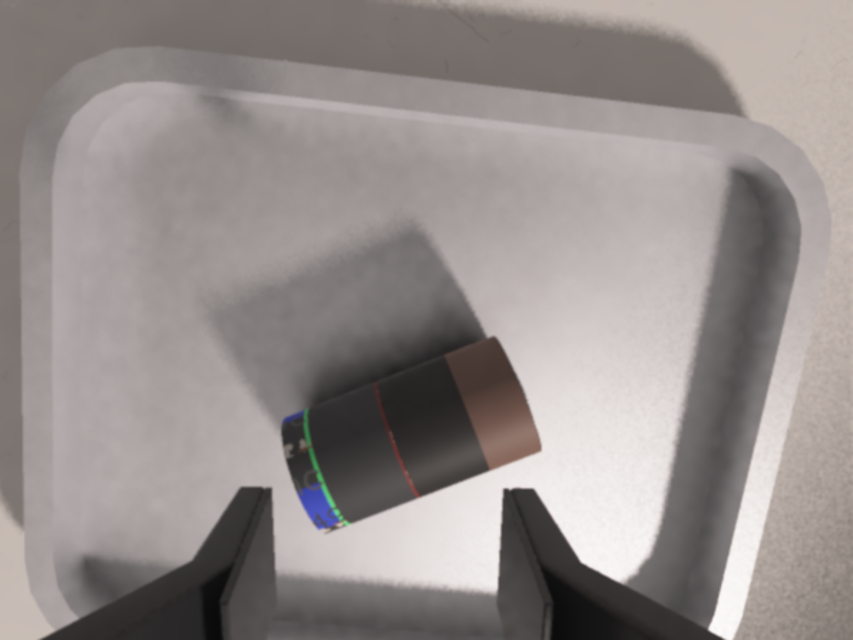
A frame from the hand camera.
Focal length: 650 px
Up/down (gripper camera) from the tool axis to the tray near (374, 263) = Up
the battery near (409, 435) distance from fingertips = 47 millimetres
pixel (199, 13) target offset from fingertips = Left by 49 millimetres, up by 103 millimetres and forward by 85 millimetres
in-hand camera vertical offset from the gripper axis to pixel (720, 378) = Up by 5 millimetres
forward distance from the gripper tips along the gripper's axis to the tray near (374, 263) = 80 millimetres
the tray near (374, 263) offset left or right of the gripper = Left by 4 millimetres
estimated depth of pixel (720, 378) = 192 millimetres
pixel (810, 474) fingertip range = 157 millimetres
